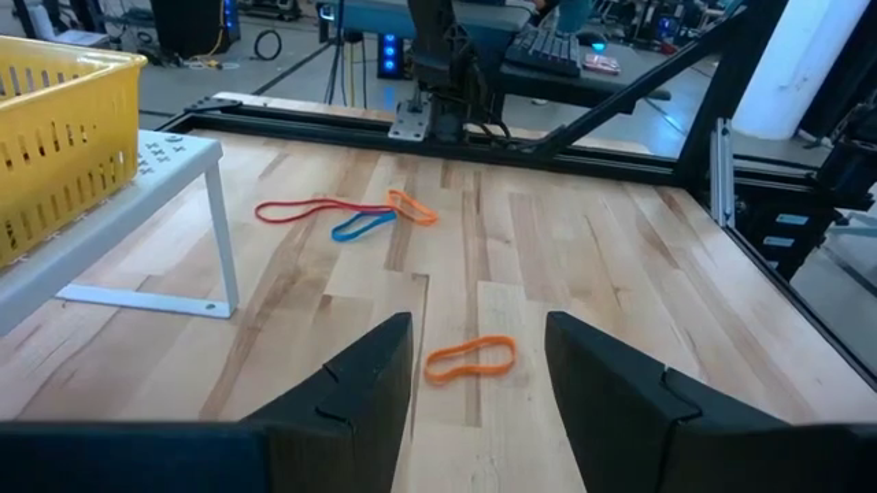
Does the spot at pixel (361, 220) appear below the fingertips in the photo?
No.
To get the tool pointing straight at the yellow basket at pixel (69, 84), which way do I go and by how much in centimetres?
Left: 15 cm, then up: 6 cm.
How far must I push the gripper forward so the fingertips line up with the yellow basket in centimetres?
8 cm.
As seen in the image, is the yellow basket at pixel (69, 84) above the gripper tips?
Yes.
